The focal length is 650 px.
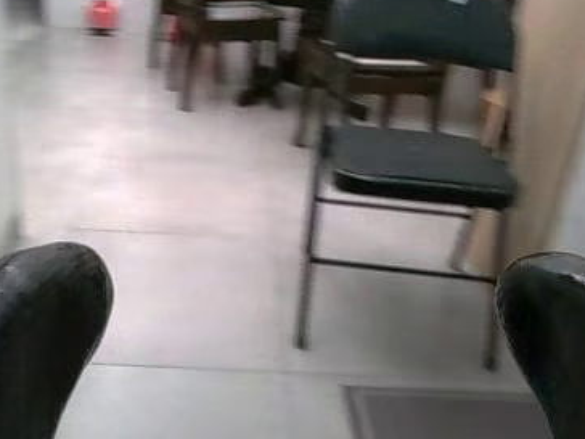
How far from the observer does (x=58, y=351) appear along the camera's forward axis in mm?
87

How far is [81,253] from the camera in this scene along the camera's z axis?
0.10 m

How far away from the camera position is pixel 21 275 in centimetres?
8.0

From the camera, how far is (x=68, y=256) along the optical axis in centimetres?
9.4

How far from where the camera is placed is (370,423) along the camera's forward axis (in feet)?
3.74

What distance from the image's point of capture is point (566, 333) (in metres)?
0.09
